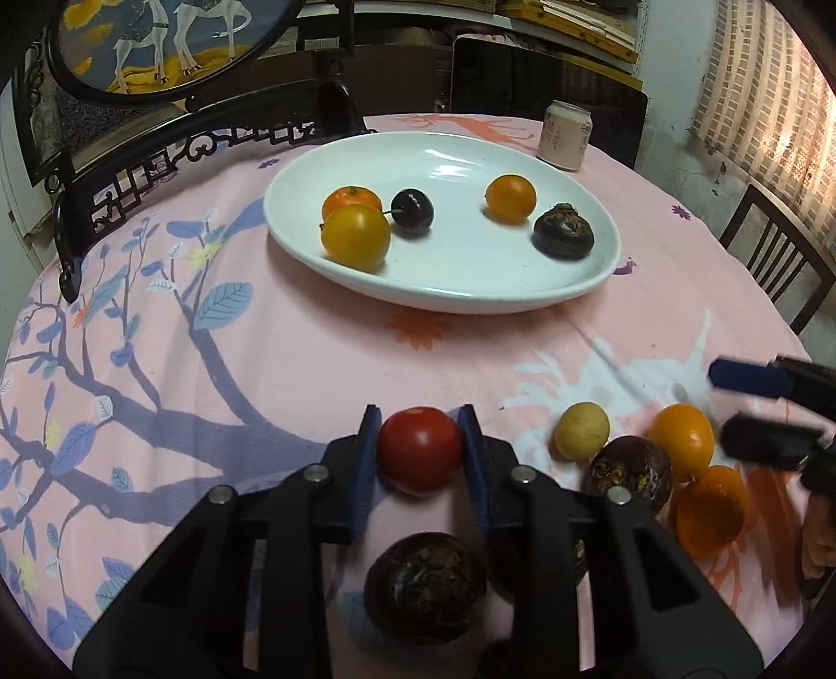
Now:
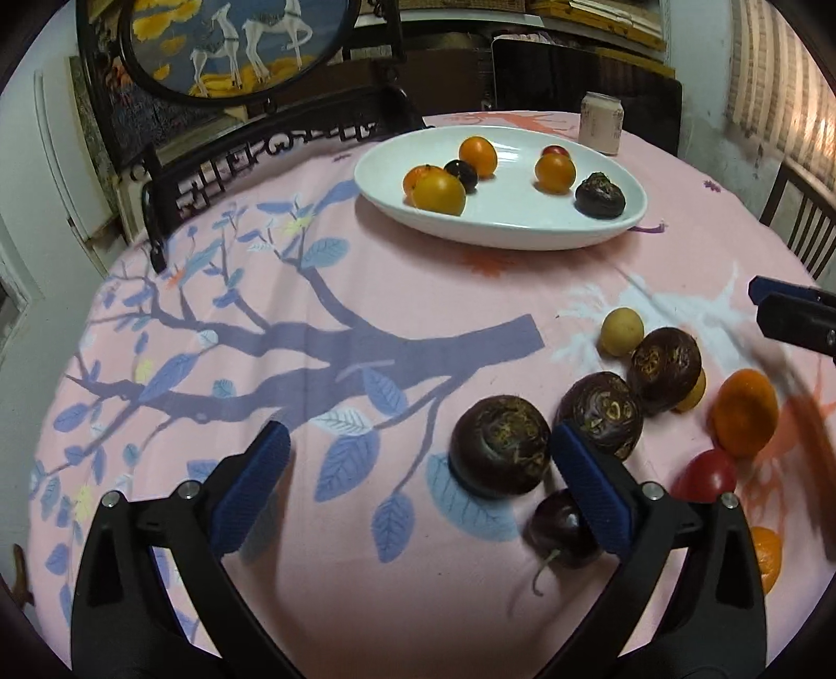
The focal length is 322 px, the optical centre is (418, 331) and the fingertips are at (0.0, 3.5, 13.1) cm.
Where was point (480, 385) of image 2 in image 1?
[402, 508]
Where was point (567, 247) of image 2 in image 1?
[519, 310]
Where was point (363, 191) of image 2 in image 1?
[270, 226]
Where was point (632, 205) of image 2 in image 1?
[602, 246]
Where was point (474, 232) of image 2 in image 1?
[398, 295]
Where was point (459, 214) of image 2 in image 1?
[378, 268]
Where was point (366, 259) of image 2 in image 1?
[270, 318]
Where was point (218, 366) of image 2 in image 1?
[114, 449]
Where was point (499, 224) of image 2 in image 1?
[430, 290]
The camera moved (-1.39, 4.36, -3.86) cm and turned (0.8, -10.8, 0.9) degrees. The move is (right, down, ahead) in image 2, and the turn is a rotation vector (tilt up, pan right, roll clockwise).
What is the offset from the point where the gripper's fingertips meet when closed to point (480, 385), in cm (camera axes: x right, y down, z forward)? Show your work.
In image 1: (402, 508)
Lens distortion: too large to triangulate
Estimated depth ≈ 14.5 cm
Right of the camera = (x - centre x) × depth / focal length = (480 - 418) × 14.5 / 322 = 2.8 cm
Down from the camera = (y - centre y) × depth / focal length = (385 - 331) × 14.5 / 322 = 2.4 cm
From the fingertips = (right, down, depth) - fingertips = (2.8, 2.4, 14.5) - (0.0, 3.5, 13.1) = (2.8, -1.1, 1.4) cm
Between the fingers? no
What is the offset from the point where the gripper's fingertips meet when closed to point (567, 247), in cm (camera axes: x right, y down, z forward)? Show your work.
In image 1: (519, 310)
Lens distortion: too large to triangulate
Estimated depth ≈ 18.0 cm
Right of the camera ≈ 9.3 cm
Down from the camera ≈ -5.2 cm
From the fingertips = (right, down, depth) - fingertips = (9.3, -5.2, 18.0) - (0.0, 3.5, 13.1) = (9.3, -8.7, 4.9) cm
Between the fingers? no
